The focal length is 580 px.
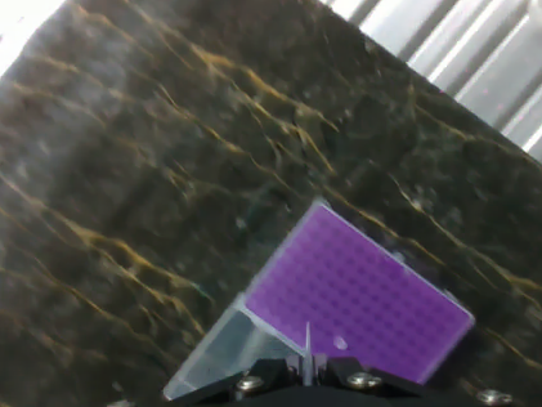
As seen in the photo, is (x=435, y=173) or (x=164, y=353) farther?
(x=164, y=353)

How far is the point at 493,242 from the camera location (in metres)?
0.382

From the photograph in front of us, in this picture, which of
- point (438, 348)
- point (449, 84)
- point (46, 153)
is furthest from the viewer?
point (46, 153)

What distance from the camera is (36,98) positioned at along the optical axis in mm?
394

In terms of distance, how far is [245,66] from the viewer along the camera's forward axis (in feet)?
1.249

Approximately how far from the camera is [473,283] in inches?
15.20

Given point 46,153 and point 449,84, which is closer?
point 449,84

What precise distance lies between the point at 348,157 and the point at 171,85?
0.408 ft

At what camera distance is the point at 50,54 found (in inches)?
15.36

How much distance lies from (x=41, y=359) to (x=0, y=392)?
38 mm

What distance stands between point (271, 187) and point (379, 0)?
139 millimetres

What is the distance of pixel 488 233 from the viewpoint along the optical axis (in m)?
0.381

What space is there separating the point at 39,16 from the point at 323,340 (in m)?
0.274

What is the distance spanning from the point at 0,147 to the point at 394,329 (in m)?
0.281

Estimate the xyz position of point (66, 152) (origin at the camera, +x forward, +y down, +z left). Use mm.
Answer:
(397, -34, 134)

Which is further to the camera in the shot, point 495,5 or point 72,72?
point 72,72

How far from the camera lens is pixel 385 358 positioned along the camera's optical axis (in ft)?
1.155

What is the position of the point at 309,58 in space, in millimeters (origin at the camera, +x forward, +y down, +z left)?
(377, -94, -25)

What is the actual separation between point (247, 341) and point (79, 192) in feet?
0.495

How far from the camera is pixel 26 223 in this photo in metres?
0.406

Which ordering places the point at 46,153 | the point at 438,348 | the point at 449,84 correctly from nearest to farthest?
1. the point at 438,348
2. the point at 449,84
3. the point at 46,153

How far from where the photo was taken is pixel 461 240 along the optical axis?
0.383 meters

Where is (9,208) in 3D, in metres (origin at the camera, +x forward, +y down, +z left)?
(0.405, 0.003, 0.174)
